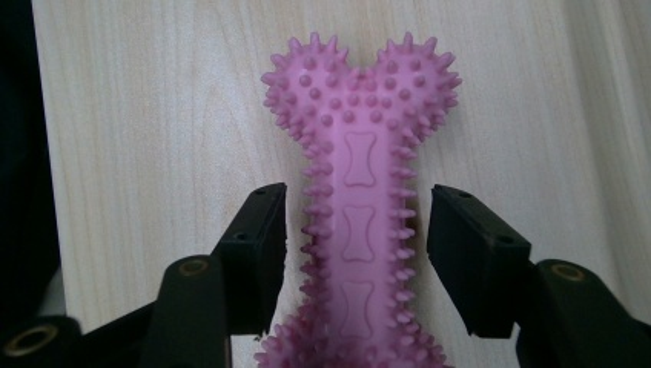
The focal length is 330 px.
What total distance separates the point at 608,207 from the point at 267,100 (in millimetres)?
120

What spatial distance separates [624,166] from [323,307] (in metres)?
0.114

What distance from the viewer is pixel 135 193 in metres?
0.126

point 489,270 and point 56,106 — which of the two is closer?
point 489,270

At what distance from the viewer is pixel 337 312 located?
0.092 metres

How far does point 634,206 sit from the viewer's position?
4.48 inches

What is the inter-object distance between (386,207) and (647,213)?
95mm

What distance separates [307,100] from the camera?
90 millimetres

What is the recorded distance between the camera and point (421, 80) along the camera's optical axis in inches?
3.61

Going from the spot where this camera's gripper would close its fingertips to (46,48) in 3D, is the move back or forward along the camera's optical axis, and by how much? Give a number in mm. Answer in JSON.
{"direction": "forward", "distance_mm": 18}

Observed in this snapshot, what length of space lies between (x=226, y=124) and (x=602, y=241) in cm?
13.9

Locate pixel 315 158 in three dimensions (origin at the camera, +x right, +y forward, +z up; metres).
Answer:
(-0.002, 0.084, 0.006)

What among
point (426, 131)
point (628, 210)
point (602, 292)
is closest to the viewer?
point (602, 292)

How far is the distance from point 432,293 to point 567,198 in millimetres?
58

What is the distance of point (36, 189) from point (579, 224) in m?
0.261

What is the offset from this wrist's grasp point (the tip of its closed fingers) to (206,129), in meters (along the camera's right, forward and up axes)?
(-0.053, 0.013, 0.027)

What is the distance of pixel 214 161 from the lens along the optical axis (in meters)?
0.124

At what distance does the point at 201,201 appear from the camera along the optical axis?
0.124m

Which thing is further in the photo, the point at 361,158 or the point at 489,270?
the point at 361,158

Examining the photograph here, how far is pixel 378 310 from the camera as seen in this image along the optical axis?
9.1 centimetres

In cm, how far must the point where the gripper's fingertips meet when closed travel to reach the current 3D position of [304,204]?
1.9

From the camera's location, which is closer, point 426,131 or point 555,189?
point 426,131

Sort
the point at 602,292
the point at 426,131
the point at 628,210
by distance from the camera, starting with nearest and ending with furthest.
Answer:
the point at 602,292, the point at 426,131, the point at 628,210

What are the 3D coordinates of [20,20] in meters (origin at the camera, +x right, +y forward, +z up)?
(-0.187, 0.204, 0.100)

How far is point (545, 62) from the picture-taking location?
0.118 metres

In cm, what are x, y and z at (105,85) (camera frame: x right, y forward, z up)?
(-8.5, 12.8, 3.8)

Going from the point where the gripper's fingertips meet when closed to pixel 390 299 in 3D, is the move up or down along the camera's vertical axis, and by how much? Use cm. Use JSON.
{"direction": "down", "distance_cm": 2.5}
